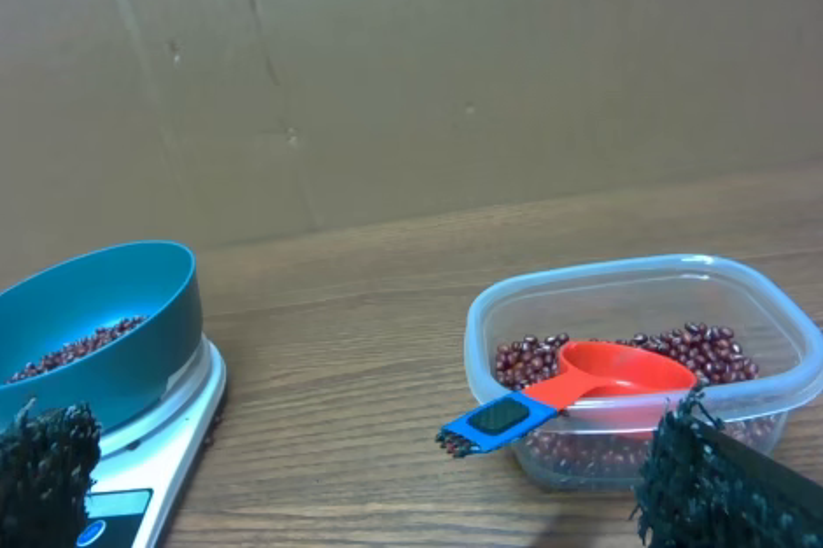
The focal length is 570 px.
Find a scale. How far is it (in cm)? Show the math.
Pixel: (149, 450)
Opposite edges: (117, 429), (191, 464)
Apparent span = √((191 − 117)² + (464 − 429)²) = 82 px
Actual span ≈ 5.1 cm
Depth = focal length × actual span ÷ apparent span = 570 × 5.1 ÷ 82 = 35.5 cm
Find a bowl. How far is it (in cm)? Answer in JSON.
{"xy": [130, 279], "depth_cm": 44.5}
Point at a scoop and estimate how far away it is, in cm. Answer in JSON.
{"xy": [610, 370], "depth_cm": 28.2}
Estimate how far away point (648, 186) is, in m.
0.586
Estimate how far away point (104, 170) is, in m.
0.662
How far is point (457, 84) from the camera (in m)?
0.573
